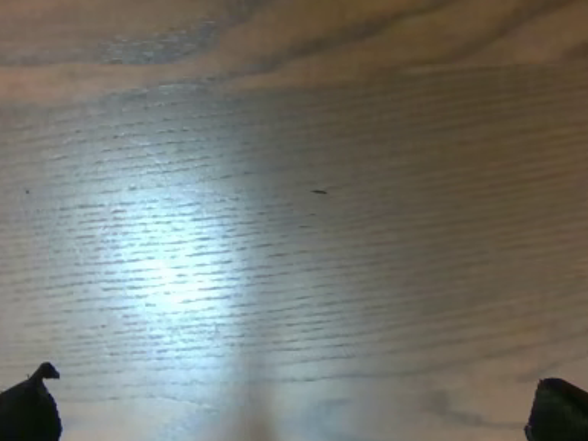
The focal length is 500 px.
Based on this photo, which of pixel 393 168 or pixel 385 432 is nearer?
pixel 393 168

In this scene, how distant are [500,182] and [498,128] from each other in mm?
25

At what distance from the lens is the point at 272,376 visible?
0.275 meters

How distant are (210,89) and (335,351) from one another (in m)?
0.152

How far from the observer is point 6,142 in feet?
0.696

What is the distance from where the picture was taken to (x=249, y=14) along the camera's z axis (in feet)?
0.632

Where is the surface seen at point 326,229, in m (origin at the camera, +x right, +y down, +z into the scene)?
(0.015, 0.005, 0.235)

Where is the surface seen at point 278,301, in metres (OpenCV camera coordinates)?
(-0.008, 0.042, 0.253)

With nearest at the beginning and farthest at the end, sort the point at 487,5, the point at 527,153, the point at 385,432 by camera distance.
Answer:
the point at 487,5 < the point at 527,153 < the point at 385,432

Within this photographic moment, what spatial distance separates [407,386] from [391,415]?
2.5 centimetres

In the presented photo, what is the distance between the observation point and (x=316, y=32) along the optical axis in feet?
0.645

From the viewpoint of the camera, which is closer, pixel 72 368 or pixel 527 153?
pixel 527 153

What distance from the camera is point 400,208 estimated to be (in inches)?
9.11

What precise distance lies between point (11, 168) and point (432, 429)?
27.1 centimetres

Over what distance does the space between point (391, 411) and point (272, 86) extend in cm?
20.0

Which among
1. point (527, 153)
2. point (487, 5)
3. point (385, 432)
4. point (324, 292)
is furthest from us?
point (385, 432)

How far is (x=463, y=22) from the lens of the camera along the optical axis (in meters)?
0.196

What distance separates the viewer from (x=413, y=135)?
0.709ft

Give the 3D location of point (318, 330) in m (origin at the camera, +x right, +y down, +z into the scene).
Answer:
(0.013, 0.059, 0.262)

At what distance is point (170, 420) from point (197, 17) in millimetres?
222

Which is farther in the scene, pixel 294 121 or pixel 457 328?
pixel 457 328

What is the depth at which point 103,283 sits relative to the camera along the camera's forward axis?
0.245 metres

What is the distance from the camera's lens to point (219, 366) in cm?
27.1
